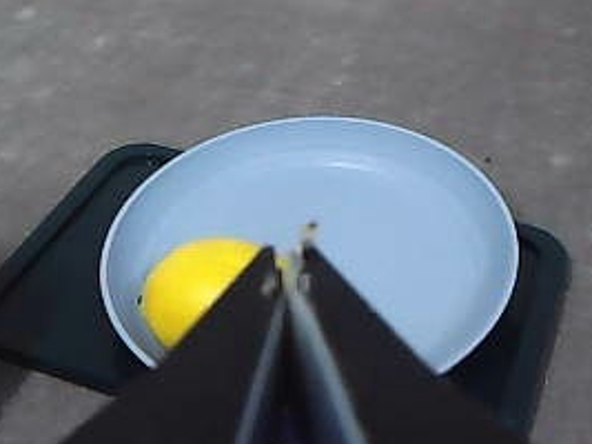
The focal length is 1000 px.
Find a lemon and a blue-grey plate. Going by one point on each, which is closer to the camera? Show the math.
Lemon: at (198, 269), depth ~ 42.6 cm
Blue-grey plate: at (415, 225), depth ~ 50.7 cm
Comparison: 42.6 < 50.7
Answer: lemon
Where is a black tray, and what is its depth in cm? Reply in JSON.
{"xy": [36, 316], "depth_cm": 48.1}
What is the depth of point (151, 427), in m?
0.084
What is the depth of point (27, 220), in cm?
54.7
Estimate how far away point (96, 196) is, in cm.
55.3
